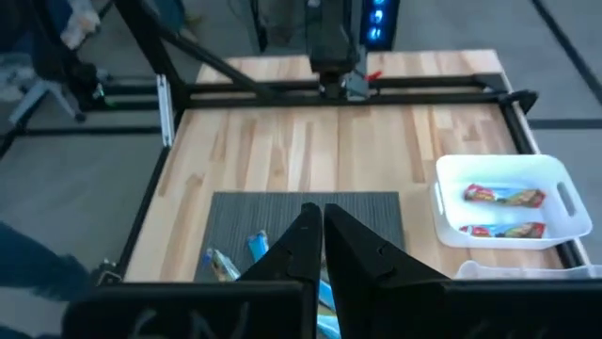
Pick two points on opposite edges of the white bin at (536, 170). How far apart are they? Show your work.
True span: about 14.9 cm
Opposite edges: (511, 156), (512, 248)
Span in the image = sqrt((512 - 511)^2 + (248 - 156)^2) = 92 px
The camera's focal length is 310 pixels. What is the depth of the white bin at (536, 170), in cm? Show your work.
Distance from the camera = focal length * true span / span in the image = 310 * 14.9 / 92 = 50.2 cm
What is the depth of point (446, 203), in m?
0.468
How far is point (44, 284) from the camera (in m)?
0.933
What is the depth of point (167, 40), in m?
0.586
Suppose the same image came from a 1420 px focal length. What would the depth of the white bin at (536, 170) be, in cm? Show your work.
Distance from the camera = focal length * true span / span in the image = 1420 * 14.9 / 92 = 230.0 cm
